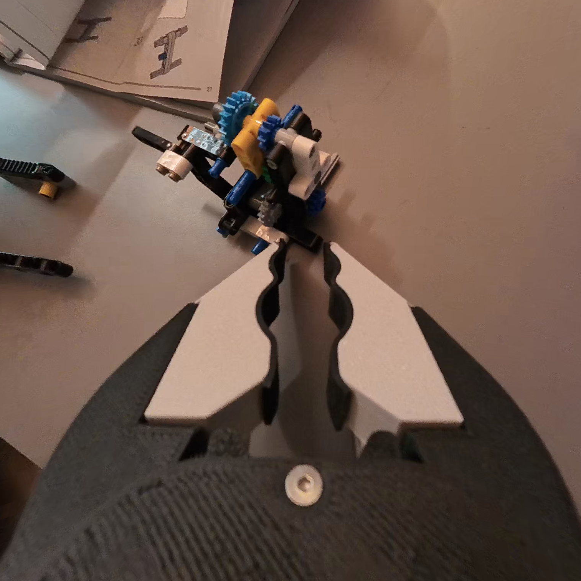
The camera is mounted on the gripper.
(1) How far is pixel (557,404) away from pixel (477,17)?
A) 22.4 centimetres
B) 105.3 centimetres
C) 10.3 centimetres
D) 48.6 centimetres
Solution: A
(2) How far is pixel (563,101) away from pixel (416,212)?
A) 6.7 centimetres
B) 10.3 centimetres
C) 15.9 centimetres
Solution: B
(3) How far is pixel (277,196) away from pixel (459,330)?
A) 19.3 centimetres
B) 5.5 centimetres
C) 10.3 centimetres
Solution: C
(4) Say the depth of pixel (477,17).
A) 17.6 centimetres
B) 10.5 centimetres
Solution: A
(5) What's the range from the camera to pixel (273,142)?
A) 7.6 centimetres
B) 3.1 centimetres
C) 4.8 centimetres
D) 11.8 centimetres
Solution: D
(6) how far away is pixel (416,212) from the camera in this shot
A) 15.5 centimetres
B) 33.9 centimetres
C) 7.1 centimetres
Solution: A
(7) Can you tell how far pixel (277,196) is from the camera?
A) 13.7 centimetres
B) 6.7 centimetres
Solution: A
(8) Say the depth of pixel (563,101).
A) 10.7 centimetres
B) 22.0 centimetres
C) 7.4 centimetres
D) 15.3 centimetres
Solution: D
